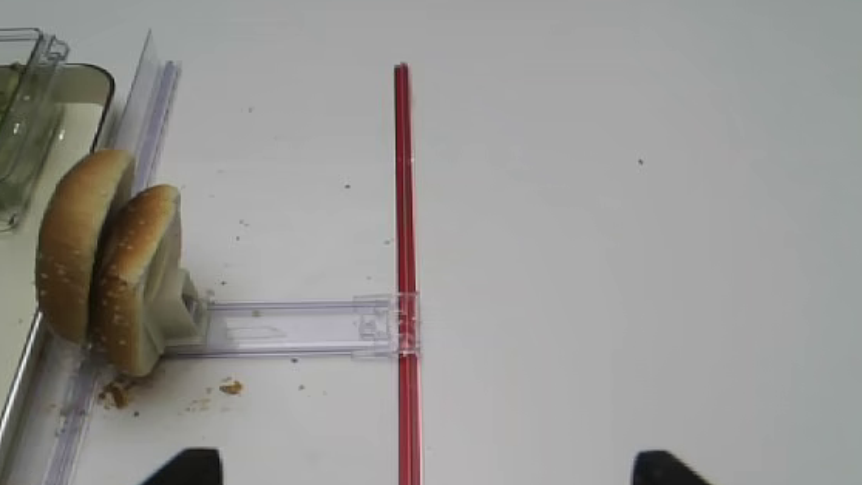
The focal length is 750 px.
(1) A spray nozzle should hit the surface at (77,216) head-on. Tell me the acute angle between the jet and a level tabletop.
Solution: Approximately 71°
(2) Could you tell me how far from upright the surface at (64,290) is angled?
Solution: Approximately 22°
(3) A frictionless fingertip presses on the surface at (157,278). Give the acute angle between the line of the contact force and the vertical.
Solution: Approximately 83°
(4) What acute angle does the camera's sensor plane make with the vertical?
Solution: Approximately 49°
